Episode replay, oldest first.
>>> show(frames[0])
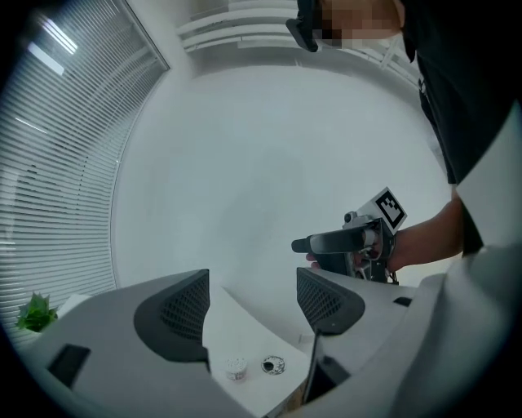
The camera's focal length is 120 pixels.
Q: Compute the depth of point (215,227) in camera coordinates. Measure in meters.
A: 0.721 m
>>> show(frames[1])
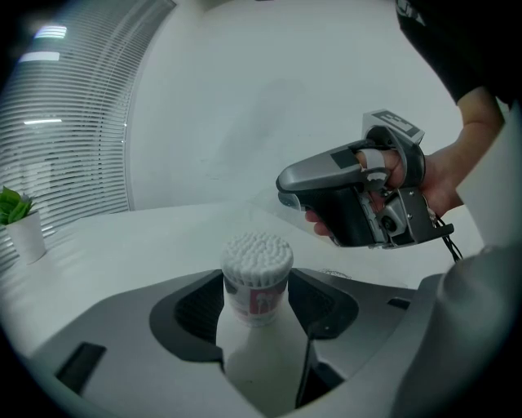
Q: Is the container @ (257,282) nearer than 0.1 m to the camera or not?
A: Yes
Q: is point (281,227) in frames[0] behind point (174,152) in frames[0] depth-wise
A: No
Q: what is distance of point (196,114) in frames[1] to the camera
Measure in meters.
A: 0.612 m
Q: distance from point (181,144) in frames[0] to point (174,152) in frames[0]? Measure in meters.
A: 0.092 m
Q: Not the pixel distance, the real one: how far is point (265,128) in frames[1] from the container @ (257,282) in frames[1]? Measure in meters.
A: 0.643 m
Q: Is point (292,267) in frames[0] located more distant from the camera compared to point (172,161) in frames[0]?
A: No
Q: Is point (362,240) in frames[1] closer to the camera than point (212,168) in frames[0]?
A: Yes
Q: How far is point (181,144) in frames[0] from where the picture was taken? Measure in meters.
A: 0.815 m
